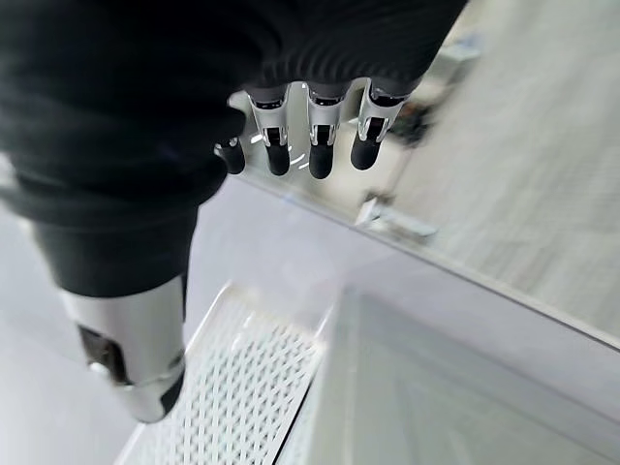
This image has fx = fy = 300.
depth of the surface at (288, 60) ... 69 mm
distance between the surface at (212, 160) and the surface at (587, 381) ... 769 mm
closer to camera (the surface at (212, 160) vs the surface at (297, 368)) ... The surface at (212, 160)
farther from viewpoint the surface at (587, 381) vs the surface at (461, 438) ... The surface at (587, 381)
